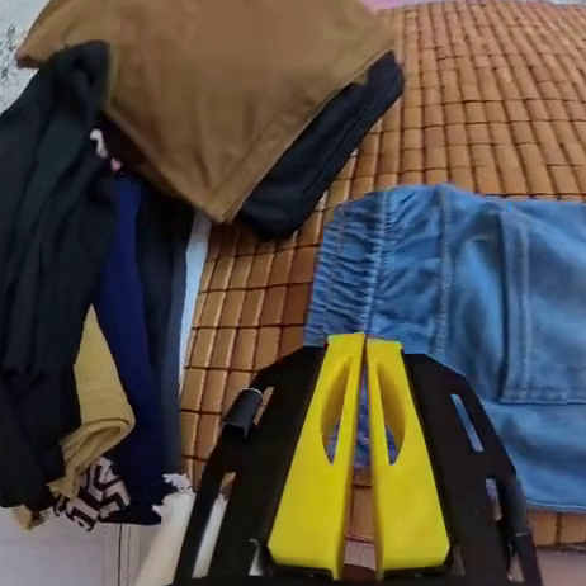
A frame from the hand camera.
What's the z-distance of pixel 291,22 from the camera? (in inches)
11.2 in
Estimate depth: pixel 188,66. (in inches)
11.4 in
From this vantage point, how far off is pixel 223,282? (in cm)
40.1 cm
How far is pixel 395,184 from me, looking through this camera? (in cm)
36.1 cm
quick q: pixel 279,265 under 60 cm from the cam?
yes
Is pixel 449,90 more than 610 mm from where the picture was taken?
no
